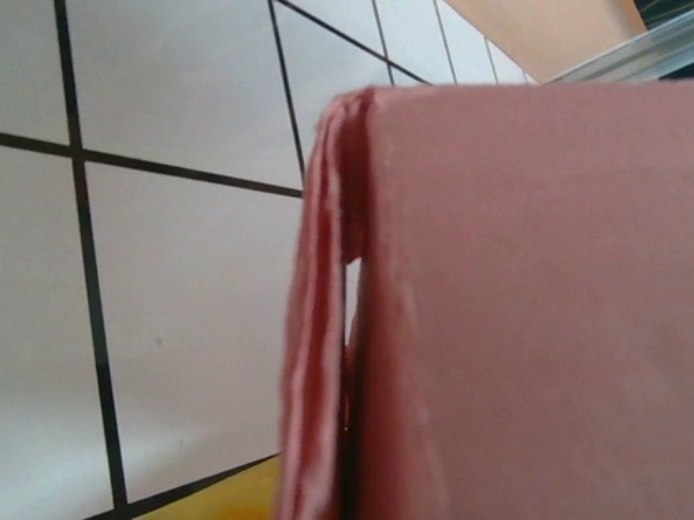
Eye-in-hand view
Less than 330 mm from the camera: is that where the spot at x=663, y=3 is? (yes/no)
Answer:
no
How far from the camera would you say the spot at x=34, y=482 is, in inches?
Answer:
4.8 in
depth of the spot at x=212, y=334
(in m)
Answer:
0.174 m
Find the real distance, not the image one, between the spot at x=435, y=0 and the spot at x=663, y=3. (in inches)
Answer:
12.2 in
